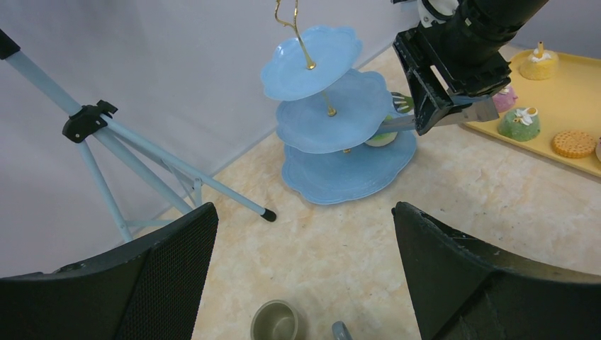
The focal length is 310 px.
<question>Checking: how far is the surface at (410, 169) from my camera right now? Report lengths in centimeters.</question>
<answer>52.4</answer>
<question>Give the depth of the surface at (517, 230) relative to the camera. Report lengths in centimeters.</question>
<answer>40.6</answer>
<question>From the camera, how far is the surface at (286, 177)? Report lengths in centimeters.</question>
<answer>59.1</answer>
<question>Give me the depth of the surface at (417, 285). Report lengths in centimeters.</question>
<answer>11.8</answer>
<question>Let me check the distance from the surface at (538, 177) to the surface at (410, 169). Report lengths in centimeters.</question>
<answer>17.9</answer>
<question>Next, the distance between the surface at (436, 83) and the surface at (565, 112). Report lengths in centimeters.</question>
<answer>30.9</answer>
